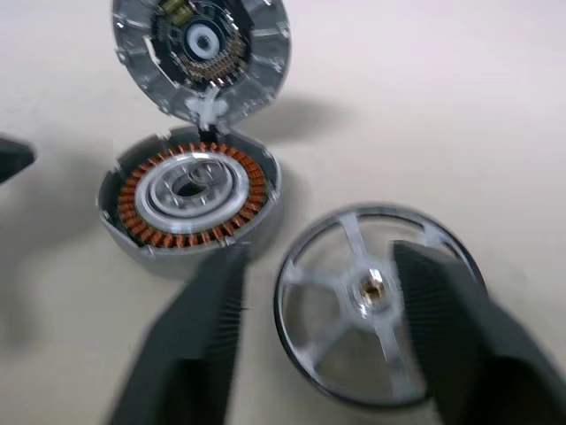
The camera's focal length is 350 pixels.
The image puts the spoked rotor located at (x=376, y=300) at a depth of 13.6 cm.
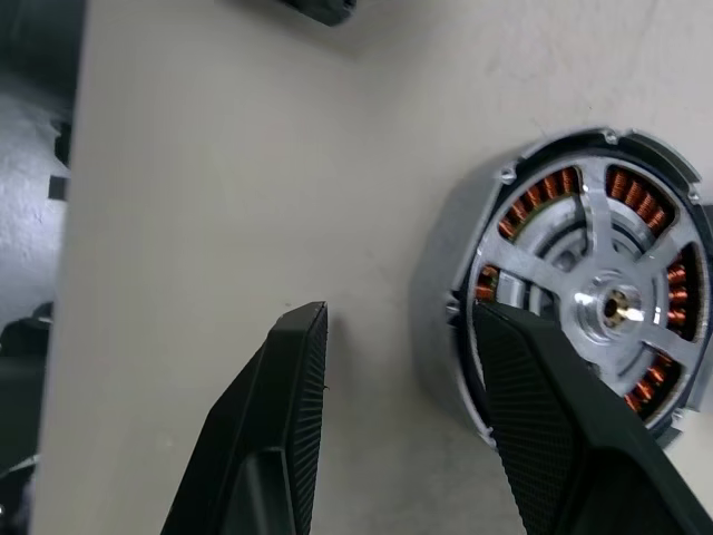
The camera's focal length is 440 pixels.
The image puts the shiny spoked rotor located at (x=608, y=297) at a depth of 11.7 cm.
